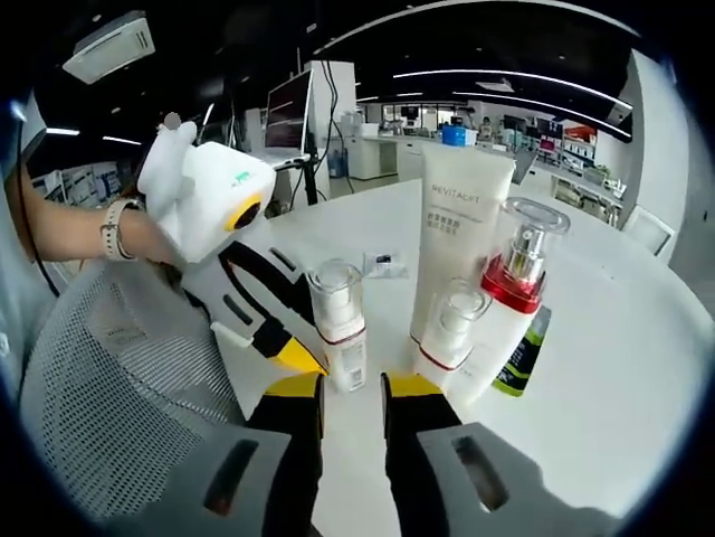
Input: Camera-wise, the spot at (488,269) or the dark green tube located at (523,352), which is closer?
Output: the spot at (488,269)
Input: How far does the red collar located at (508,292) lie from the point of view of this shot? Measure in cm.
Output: approx. 10.2 cm
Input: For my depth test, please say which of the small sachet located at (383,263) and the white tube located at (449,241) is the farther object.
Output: the small sachet
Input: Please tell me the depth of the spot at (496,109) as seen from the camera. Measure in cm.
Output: approx. 360.7 cm
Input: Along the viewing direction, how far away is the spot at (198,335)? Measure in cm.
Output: approx. 23.3 cm
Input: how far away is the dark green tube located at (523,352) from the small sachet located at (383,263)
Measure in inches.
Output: approx. 9.2 in
